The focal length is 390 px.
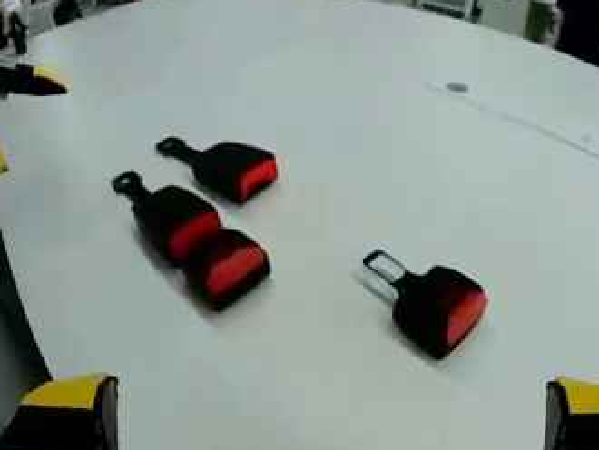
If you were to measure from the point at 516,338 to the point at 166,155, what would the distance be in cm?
38.8

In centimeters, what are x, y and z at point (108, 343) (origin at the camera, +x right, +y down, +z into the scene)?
(-13.5, 8.5, 24.0)

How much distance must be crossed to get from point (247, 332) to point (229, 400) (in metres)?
0.050

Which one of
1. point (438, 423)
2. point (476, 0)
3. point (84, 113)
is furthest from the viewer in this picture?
point (476, 0)

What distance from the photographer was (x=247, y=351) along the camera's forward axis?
24.1cm

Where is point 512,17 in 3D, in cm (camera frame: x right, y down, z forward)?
(154.2, -149.0, 218.8)

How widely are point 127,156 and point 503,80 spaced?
63.0 centimetres

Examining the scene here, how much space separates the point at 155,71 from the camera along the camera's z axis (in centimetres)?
63.6

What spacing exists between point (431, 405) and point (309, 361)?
0.081 meters

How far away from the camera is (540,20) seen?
81.74 inches

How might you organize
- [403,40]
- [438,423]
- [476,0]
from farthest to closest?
[476,0], [403,40], [438,423]

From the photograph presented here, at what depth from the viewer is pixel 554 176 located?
1.245ft

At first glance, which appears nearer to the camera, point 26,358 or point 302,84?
point 26,358

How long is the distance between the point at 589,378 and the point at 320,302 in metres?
0.209

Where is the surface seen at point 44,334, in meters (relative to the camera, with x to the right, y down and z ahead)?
(-0.195, 0.087, 0.240)

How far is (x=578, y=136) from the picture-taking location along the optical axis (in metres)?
0.456

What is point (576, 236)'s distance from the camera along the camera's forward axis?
30.7 cm

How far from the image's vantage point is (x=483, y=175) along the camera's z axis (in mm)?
380

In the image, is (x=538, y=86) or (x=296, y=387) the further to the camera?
(x=538, y=86)

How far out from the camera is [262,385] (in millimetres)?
222

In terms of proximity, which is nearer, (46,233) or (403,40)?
(46,233)

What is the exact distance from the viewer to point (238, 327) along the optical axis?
25.5 cm

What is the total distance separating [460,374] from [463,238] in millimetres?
130
